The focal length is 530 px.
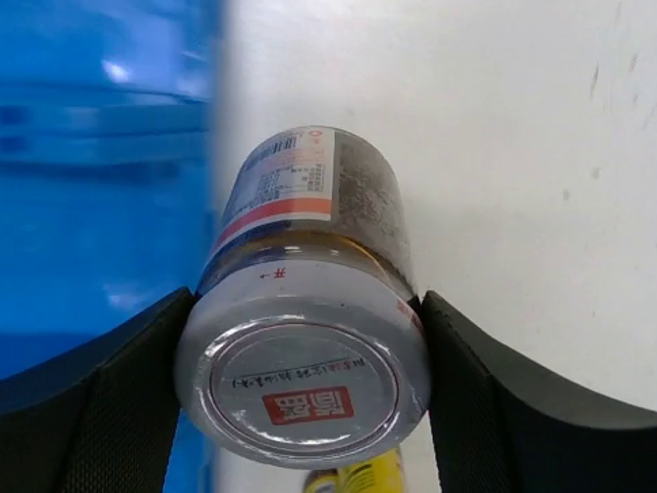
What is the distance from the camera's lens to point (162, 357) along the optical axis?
0.389 feet

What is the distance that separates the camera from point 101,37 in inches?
11.64

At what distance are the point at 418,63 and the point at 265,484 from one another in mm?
304

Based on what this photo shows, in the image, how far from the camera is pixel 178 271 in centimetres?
33.4

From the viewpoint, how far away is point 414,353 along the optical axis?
0.386ft

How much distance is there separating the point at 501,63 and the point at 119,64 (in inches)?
8.73

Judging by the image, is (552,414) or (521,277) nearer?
(552,414)

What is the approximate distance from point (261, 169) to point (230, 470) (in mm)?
288

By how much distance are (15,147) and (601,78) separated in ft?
1.15

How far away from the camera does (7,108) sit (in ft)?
0.99

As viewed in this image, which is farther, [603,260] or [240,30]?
[603,260]

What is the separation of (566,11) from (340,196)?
0.25 metres

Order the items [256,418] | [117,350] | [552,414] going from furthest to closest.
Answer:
[256,418]
[117,350]
[552,414]

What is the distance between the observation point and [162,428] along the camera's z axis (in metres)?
0.12

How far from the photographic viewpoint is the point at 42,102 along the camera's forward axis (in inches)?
11.91

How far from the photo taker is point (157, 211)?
32.3 centimetres

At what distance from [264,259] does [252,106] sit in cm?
21.1

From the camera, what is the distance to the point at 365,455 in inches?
5.24

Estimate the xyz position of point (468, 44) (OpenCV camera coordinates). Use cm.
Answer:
(8.2, -11.8, 31.0)

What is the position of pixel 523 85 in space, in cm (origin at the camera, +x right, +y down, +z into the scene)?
(11.7, -9.7, 31.8)

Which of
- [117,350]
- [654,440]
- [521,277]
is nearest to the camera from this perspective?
[654,440]

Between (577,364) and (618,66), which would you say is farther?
(577,364)

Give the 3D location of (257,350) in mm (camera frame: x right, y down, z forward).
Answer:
(-15, 23, 116)
